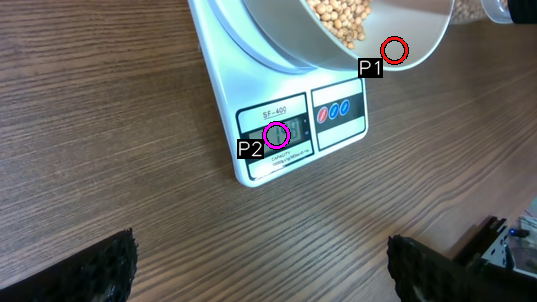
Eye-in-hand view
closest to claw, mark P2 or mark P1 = mark P2
